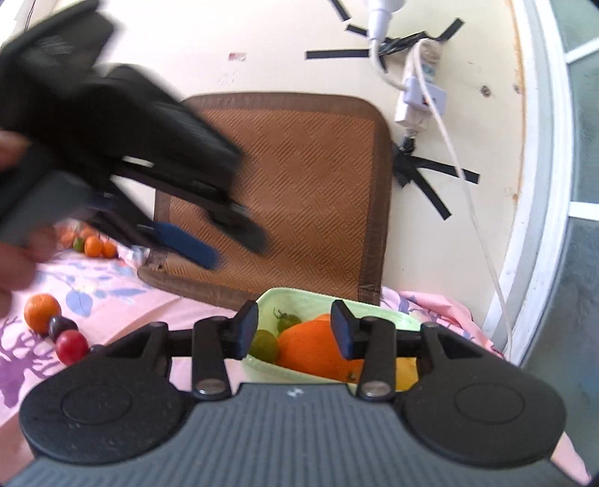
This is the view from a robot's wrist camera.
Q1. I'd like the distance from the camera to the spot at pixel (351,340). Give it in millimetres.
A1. ~93 mm

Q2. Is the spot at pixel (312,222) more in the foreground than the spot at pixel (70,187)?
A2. No

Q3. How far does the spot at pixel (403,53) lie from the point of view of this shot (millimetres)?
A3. ~364 mm

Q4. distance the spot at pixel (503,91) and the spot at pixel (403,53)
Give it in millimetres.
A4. ~218 mm

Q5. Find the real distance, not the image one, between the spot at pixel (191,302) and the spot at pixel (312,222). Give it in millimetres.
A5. ~205 mm

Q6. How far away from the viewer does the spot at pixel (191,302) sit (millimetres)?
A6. ~333 mm

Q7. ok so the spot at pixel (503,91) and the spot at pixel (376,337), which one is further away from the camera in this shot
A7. The spot at pixel (503,91)

